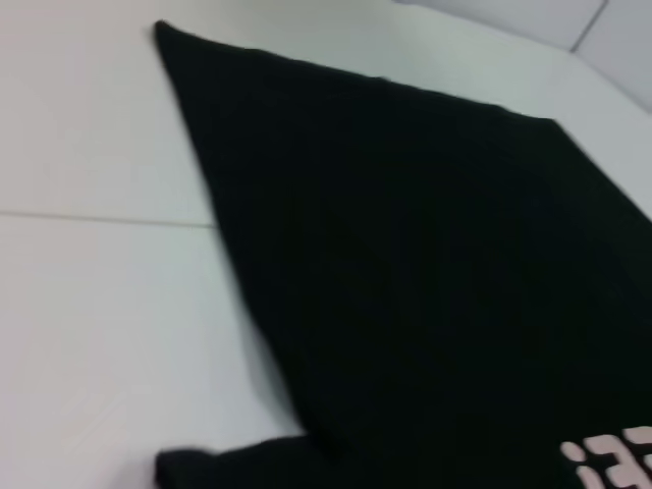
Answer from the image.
From where this photo was taken, how far away is point (402,159) (meters)? Roughly is fine. Digits only.
Answer:
0.56
Is point (646,238) more in the foreground than point (571,262)?
Answer:
Nope
Is point (20,396) at a shallower depth than point (218,146)?
Answer:
Yep
If I'm looking through this camera, how far away is point (271,132) (meters)? Roughly is fine. Digits only.
Answer:
0.50
Depth of point (155,279) from the viewer (meters)? Roughly is fine. Digits only.
Answer:
0.34
